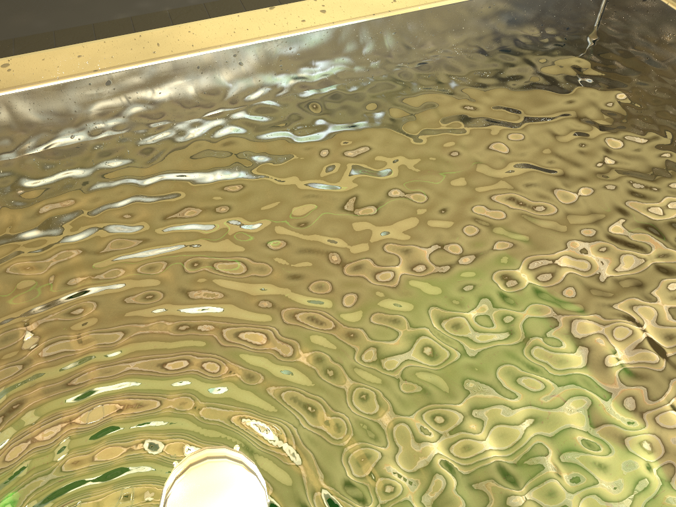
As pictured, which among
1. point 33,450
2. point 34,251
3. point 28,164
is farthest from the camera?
point 28,164

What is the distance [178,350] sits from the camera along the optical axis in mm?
686

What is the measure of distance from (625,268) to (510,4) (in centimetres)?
54

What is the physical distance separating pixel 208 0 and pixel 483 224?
7.07 feet

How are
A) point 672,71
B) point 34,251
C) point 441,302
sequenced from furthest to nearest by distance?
1. point 672,71
2. point 34,251
3. point 441,302

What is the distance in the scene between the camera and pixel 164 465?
1.99 feet

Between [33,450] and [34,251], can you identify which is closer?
[33,450]

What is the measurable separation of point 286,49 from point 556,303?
57 cm

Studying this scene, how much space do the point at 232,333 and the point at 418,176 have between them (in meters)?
0.37

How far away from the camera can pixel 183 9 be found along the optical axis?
2.50 meters

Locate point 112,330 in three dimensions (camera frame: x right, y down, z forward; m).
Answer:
(-0.27, 0.10, 0.71)

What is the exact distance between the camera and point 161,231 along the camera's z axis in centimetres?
82

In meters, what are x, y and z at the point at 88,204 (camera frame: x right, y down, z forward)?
(-0.36, -0.06, 0.85)

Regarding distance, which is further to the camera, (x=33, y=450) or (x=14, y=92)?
(x=14, y=92)

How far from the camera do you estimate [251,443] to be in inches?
24.5

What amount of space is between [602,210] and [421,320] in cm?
33

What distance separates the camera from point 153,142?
94cm

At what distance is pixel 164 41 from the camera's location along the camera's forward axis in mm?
922

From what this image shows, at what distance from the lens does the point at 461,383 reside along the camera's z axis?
0.66 m

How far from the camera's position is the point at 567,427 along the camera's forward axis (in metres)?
0.62

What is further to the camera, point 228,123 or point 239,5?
point 239,5

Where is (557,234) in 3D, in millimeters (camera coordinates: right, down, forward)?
(300, -14, 800)

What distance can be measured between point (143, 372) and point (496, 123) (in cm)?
66
